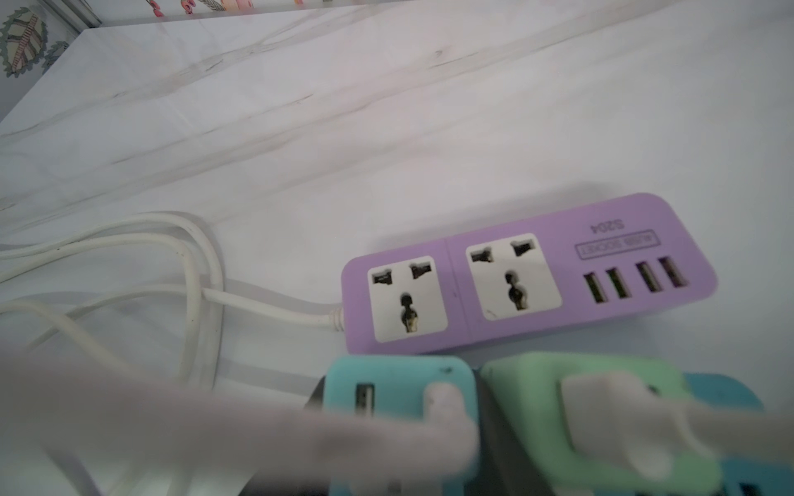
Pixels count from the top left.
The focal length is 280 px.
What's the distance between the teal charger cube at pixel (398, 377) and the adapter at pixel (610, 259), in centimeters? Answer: 10.3 cm
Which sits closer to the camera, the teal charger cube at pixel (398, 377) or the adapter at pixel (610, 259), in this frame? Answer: the teal charger cube
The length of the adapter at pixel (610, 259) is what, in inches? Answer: 5.9 in
